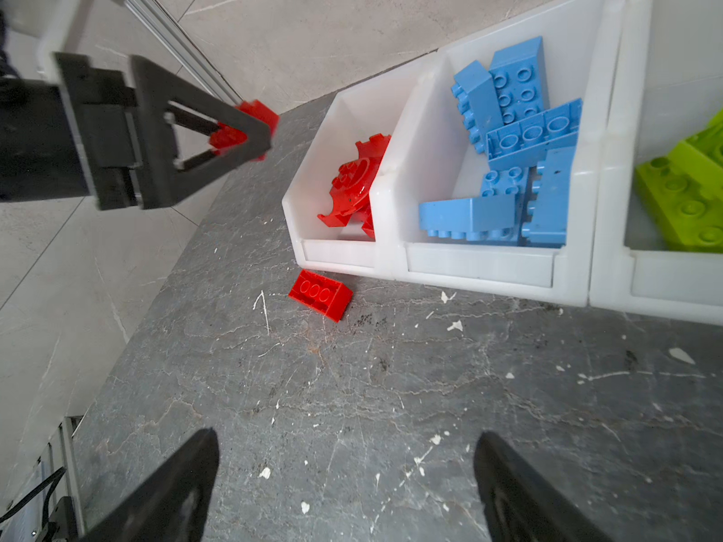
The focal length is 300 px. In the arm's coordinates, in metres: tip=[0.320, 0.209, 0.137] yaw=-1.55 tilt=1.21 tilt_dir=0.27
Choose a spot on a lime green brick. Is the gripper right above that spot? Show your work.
Lime green brick: at (698, 224)
Spot straight below the gripper: (464, 481)
Gap right in the picture ≈ 0.147 m
Gap up in the picture ≈ 0.088 m
Picture right, in the arm's axes = (cos(yaw), sin(yaw)) = (cos(-1.55), sin(-1.55)) = (0.021, -1.000)
Picture up, in the arm's axes = (-sin(yaw), cos(yaw)) = (1.000, 0.021)
Move = gap right × picture right + gap up × picture up = 0.147 × (0.021, -1.000) + 0.088 × (1.000, 0.021) = (0.091, -0.145) m
Goal = tip + move = (0.320, 0.209) + (0.091, -0.145) = (0.411, 0.064) m
Distance to move = √(0.091² + (-0.145)²) = 0.171 m
Lined up (within 0.02 m)? 0.171 ≥ 0.02, so no
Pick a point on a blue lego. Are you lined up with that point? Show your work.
Blue lego: at (520, 142)
Spot straight below the gripper: (464, 481)
Gap right in the picture ≈ 0.104 m
Gap up in the picture ≈ 0.201 m
Picture right, in the arm's axes = (cos(yaw), sin(yaw)) = (cos(-1.55), sin(-1.55)) = (0.021, -1.000)
Picture up, in the arm's axes = (-sin(yaw), cos(yaw)) = (1.000, 0.021)
Move = gap right × picture right + gap up × picture up = 0.104 × (0.021, -1.000) + 0.201 × (1.000, 0.021) = (0.203, -0.100) m
Goal = tip + move = (0.320, 0.209) + (0.203, -0.100) = (0.523, 0.109) m
Distance to move = √(0.203² + (-0.100)²) = 0.226 m
Lined up (within 0.02 m)? 0.226 ≥ 0.02, so no
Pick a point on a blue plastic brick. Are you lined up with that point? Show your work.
Blue plastic brick: at (517, 70)
Spot straight below the gripper: (464, 481)
Gap right in the picture ≈ 0.115 m
Gap up in the picture ≈ 0.217 m
Picture right, in the arm's axes = (cos(yaw), sin(yaw)) = (cos(-1.55), sin(-1.55)) = (0.021, -1.000)
Picture up, in the arm's axes = (-sin(yaw), cos(yaw)) = (1.000, 0.021)
Move = gap right × picture right + gap up × picture up = 0.115 × (0.021, -1.000) + 0.217 × (1.000, 0.021) = (0.219, -0.110) m
Goal = tip + move = (0.320, 0.209) + (0.219, -0.110) = (0.539, 0.099) m
Distance to move = √(0.219² + (-0.110)²) = 0.245 m
Lined up (within 0.02 m)? 0.245 ≥ 0.02, so no
